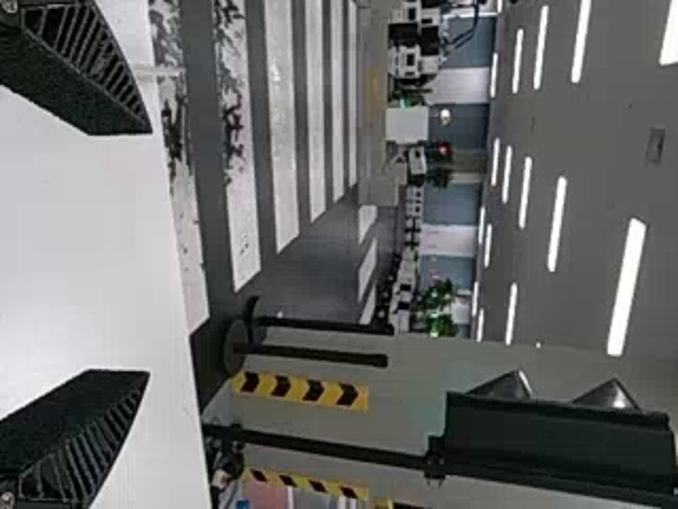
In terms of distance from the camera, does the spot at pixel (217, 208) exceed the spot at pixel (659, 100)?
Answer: No.
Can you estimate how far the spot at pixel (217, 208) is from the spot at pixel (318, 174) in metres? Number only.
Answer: 2.14
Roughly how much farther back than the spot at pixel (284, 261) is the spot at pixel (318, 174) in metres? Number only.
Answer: 0.86
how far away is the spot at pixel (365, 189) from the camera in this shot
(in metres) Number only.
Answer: 6.68
